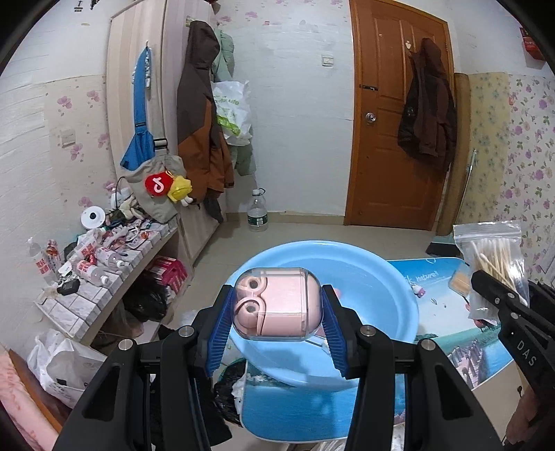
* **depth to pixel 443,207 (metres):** 1.49
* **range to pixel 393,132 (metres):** 1.32
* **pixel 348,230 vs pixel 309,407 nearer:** pixel 309,407
